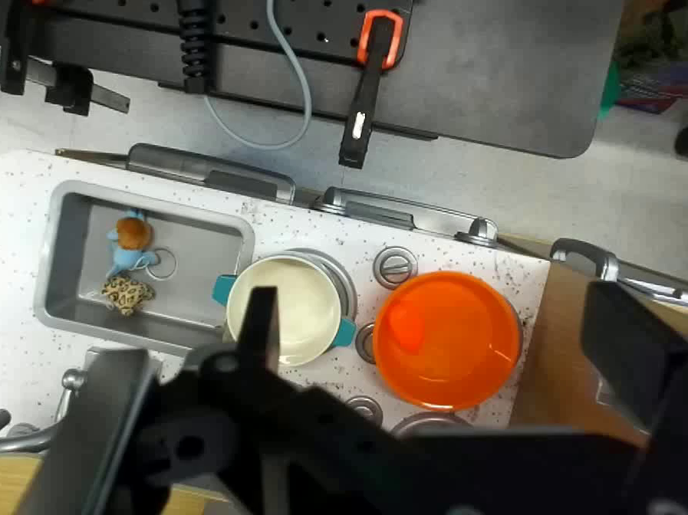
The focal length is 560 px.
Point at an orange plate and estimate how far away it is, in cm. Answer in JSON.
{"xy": [462, 355], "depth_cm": 67.4}
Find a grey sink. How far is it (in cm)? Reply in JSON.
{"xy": [197, 251], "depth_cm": 74.4}
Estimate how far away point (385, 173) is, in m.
1.242
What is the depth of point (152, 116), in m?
1.241
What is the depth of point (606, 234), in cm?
124.1
